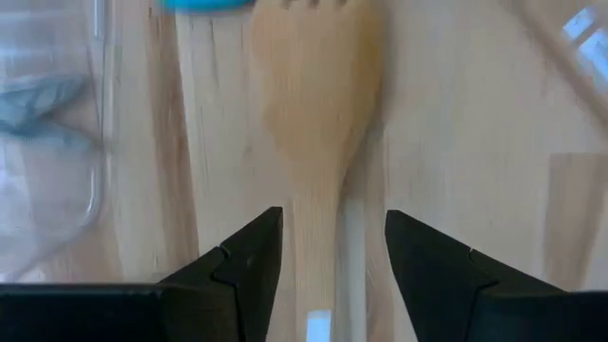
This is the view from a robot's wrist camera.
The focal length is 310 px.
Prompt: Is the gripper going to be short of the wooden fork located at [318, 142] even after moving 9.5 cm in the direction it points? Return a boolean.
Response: False

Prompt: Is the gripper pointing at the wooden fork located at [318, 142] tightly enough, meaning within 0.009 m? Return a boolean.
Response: False

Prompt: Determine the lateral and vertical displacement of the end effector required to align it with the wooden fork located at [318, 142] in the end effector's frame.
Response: 0.5 cm to the left, 2.1 cm up

